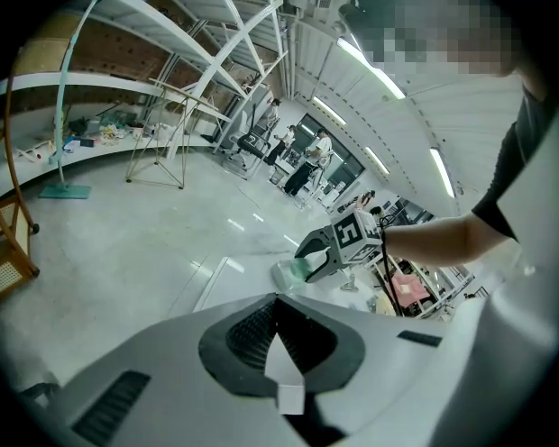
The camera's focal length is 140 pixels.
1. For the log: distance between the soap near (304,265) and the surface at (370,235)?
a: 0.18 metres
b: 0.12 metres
a
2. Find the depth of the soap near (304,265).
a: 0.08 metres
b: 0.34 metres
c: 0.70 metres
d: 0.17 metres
b
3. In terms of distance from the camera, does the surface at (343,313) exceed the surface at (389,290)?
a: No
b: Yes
a
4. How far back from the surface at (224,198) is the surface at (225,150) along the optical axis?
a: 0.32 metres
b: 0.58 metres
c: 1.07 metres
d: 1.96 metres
c
